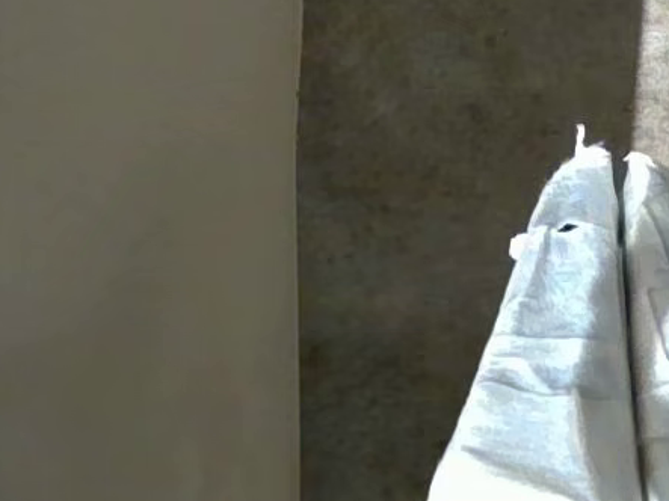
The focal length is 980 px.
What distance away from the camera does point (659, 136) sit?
0.466 m

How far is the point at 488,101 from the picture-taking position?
48.3 centimetres

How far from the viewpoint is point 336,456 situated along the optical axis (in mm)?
552

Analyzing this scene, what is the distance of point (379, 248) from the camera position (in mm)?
515

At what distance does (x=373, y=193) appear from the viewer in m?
0.508

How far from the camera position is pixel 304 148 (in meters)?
0.513

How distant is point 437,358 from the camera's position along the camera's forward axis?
1.720 ft

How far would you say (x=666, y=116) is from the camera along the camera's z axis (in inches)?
18.24
